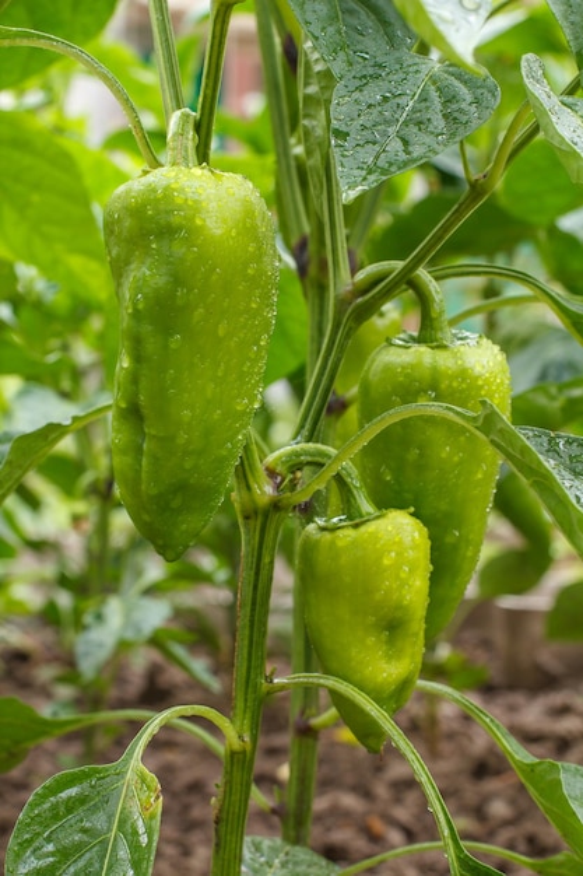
the unripe pepper @ (185, 339) vs the pepper stem @ (431, 309) nearer = the unripe pepper
the unripe pepper @ (185, 339) length = 11.6 centimeters
the pepper stem @ (431, 309) width, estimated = 0.8 centimeters
depth of the pepper plant leaf @ (403, 116) = 44.0 centimeters
estimated 3D distance, the unripe pepper @ (185, 339) to the pepper plant leaf @ (403, 116) = 8.4 centimeters
